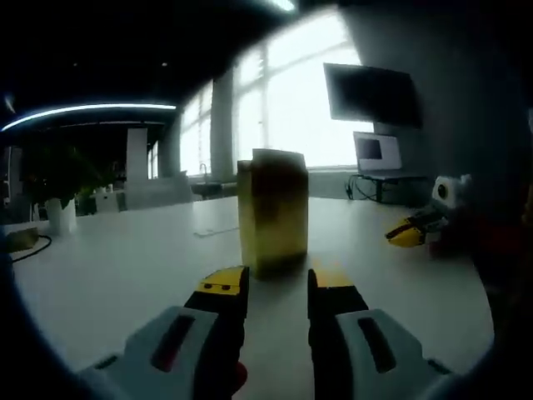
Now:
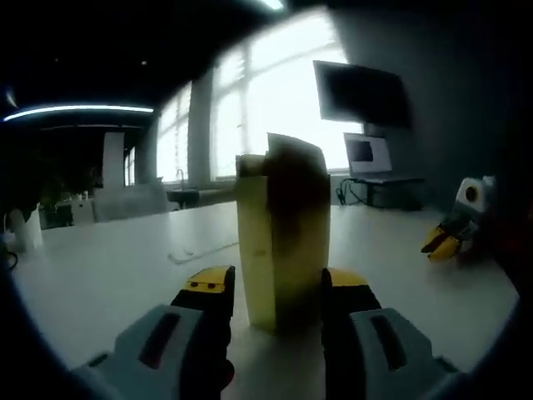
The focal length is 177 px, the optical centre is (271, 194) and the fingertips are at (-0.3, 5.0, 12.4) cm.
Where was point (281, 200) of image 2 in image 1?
[265, 200]
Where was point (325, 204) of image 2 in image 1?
[304, 203]
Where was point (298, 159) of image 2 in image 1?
[277, 166]
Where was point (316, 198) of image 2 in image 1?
[297, 199]
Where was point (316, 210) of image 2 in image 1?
[297, 208]
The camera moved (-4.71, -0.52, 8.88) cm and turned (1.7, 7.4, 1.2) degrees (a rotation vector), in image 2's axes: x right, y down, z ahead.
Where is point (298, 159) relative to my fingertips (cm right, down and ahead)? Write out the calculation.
Same point in image 1: (277, 166)
Lens distortion: small
Corrected for the turn = (277, 166) rotated by (-1.7, -7.4, -1.2) degrees = (254, 171)
Disparity in x = 254 − 298 = -44 px
Pixels from centre = 254 − 271 = -17 px
Depth = (focal length × move right − pixels from centre × move ahead) / disparity = (177 × (-4.71) − (-17) × 8.88) / (-44) = (-833.67 − (-150.96)) / (-44) = -682.71 / (-44) = 15.5 cm
Right of the camera = (x − centre x) × depth / focal length = (298 − 271) × 15.5 / 177 = 2.4 cm
Down from the camera = (y − centre y) × depth / focal length = (159 − 194) × 15.5 / 177 = -3.1 cm
From the fingertips = (right, down, depth) − fingertips = (2.4, -3.1, 15.5) − (-0.3, 5.0, 12.4) = (2.7, -8.1, 3.1) cm
Would closing now pinch that exact spot? no
